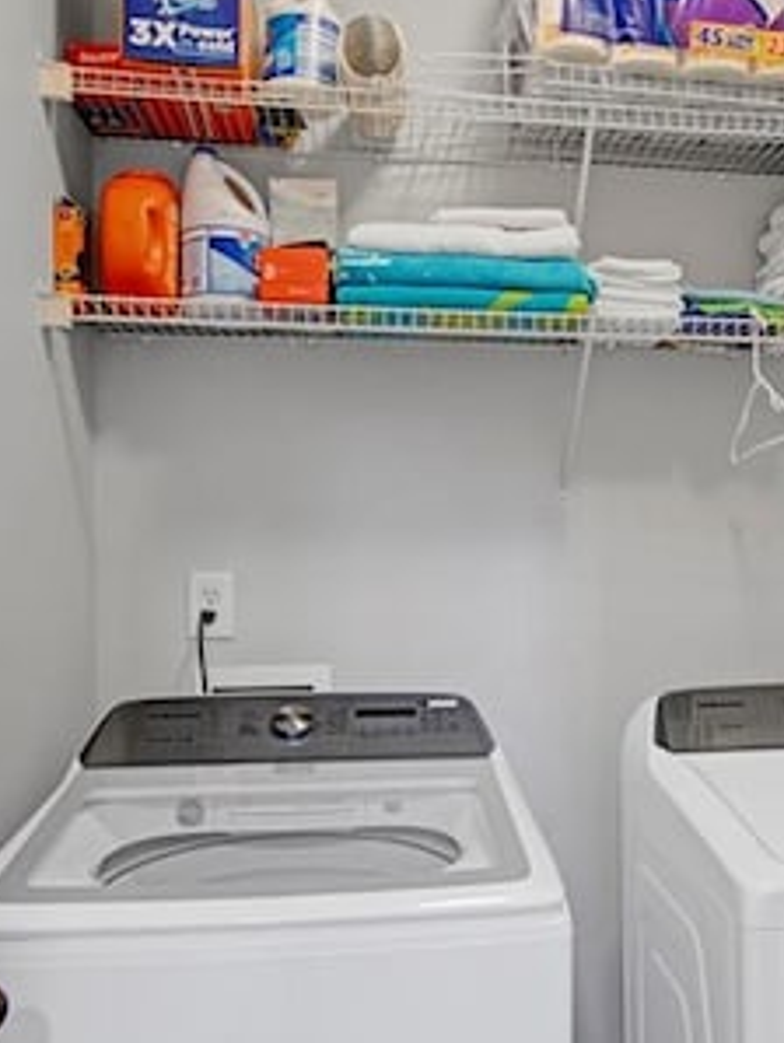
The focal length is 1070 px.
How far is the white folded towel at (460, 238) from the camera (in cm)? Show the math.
Edge pixels: (344, 236), (580, 242)
Real size ≈ 39.8 cm
Size in pixels = √((580 − 344)² + (242 − 236)²) = 236 px
Depth = focal length × real size ÷ size in pixels = 1070 × 39.8 ÷ 236 = 180.4 cm
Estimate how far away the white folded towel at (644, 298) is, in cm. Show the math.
Edge pixels: (594, 296), (684, 301)
Real size ≈ 15.9 cm
Size in pixels = √((684 − 594)² + (301 − 296)²) = 90 px
Depth = focal length × real size ÷ size in pixels = 1070 × 15.9 ÷ 90 = 189.0 cm
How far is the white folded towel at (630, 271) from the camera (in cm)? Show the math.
Edge pixels: (589, 270), (683, 275)
Real size ≈ 16.8 cm
Size in pixels = √((683 − 589)² + (275 − 270)²) = 94 px
Depth = focal length × real size ÷ size in pixels = 1070 × 16.8 ÷ 94 = 191.2 cm
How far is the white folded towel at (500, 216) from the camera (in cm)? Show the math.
Edge pixels: (430, 216), (570, 219)
Real size ≈ 23.9 cm
Size in pixels = √((570 − 430)² + (219 − 216)²) = 140 px
Depth = focal length × real size ÷ size in pixels = 1070 × 23.9 ÷ 140 = 182.7 cm
